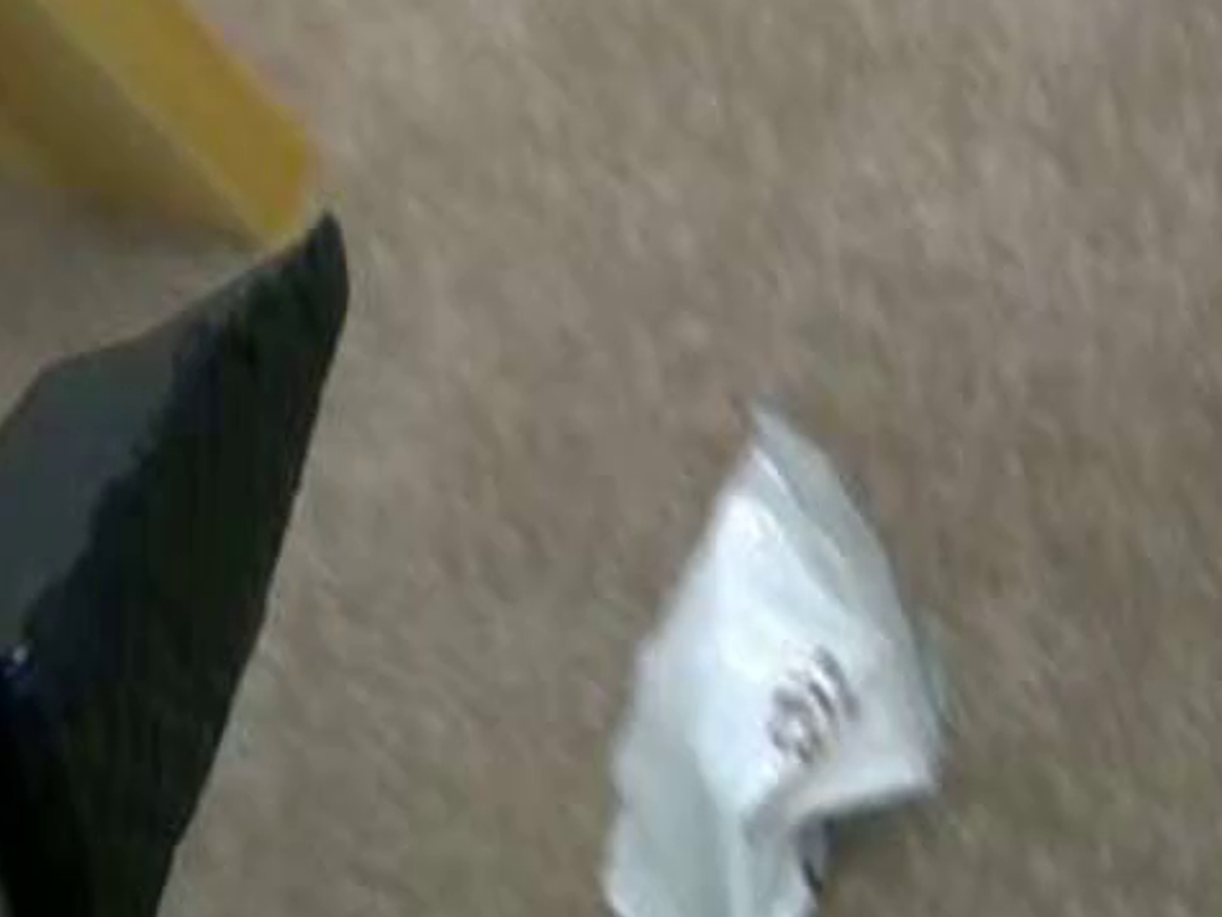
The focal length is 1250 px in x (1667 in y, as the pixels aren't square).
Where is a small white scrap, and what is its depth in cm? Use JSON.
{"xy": [766, 725], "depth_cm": 23.7}
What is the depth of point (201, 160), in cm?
35.0
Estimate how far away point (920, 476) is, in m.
0.26
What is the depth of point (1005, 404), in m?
0.26
